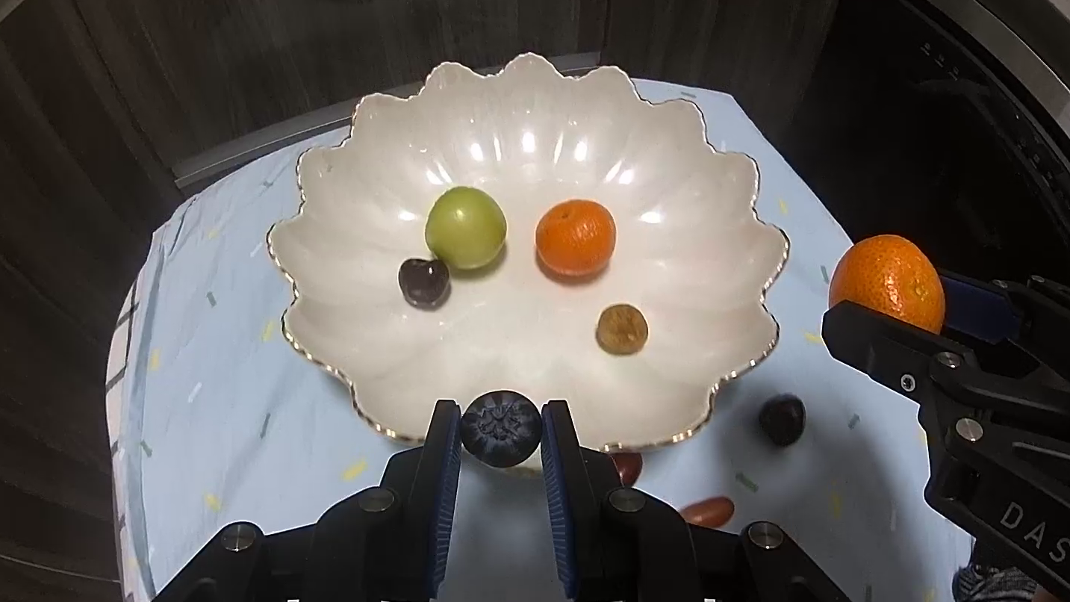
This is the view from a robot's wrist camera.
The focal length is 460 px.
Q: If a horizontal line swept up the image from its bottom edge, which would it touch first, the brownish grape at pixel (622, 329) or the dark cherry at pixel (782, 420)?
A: the dark cherry
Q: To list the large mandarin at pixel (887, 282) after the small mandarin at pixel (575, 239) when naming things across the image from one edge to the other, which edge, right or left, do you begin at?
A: left
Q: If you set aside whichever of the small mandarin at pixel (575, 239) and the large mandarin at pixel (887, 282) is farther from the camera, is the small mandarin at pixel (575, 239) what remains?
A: no
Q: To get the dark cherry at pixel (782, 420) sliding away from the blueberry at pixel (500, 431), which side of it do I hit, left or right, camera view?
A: left
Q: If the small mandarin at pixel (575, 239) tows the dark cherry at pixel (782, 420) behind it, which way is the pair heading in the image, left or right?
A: left
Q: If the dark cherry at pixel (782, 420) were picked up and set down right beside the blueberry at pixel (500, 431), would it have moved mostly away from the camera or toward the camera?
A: toward the camera
